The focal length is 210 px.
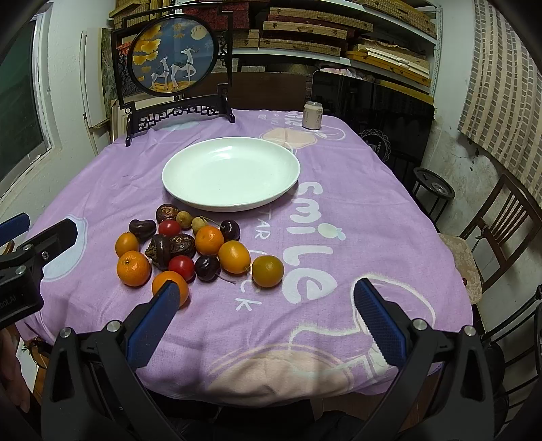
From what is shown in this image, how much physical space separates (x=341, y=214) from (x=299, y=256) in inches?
4.50

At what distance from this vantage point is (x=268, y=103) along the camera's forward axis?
4.004 feet

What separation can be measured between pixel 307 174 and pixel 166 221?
0.28 meters

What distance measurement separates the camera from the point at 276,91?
3.829 feet

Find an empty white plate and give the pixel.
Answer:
[190, 193]

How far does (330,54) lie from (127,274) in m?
1.51

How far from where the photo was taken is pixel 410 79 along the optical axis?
1.00 meters

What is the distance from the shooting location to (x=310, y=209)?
1.099 ft

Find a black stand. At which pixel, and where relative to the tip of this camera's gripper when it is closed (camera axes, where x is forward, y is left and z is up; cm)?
[172, 54], offset (32.8, 30.9, 57.4)

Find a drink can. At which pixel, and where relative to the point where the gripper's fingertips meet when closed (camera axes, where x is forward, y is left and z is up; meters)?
(312,115), offset (0.479, -0.142, 0.383)

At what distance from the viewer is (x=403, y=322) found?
0.07m

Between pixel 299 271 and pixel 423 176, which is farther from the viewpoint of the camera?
pixel 423 176

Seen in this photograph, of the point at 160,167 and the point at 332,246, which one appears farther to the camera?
the point at 160,167

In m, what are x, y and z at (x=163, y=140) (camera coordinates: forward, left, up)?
(0.541, 0.318, 0.244)

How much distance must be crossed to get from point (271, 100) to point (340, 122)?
691 millimetres

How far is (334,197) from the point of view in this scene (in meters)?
0.36

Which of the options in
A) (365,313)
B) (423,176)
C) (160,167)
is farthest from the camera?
(423,176)

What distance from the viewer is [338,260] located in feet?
0.86

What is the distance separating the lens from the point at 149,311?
0.07 metres

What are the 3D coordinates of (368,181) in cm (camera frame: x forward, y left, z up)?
(40.7, -21.4, 8.6)
